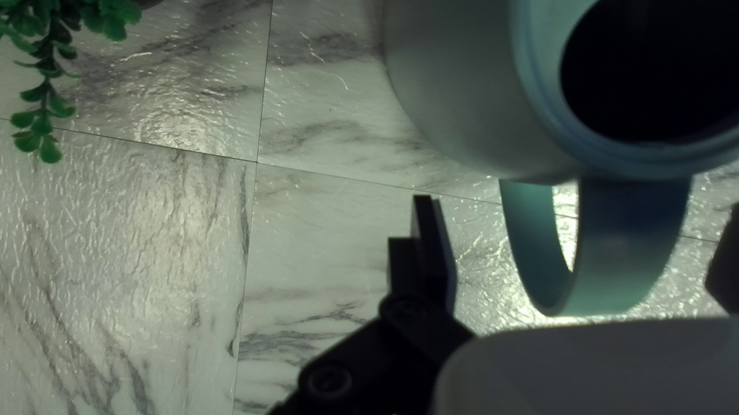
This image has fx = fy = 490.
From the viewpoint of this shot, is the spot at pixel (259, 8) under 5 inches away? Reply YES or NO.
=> NO
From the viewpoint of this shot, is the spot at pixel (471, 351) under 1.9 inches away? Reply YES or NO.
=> NO
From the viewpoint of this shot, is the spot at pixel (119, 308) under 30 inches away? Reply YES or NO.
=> YES
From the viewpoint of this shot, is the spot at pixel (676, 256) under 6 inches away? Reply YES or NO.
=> NO
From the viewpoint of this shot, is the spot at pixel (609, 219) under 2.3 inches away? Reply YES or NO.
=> NO
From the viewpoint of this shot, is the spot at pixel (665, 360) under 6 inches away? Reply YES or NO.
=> YES
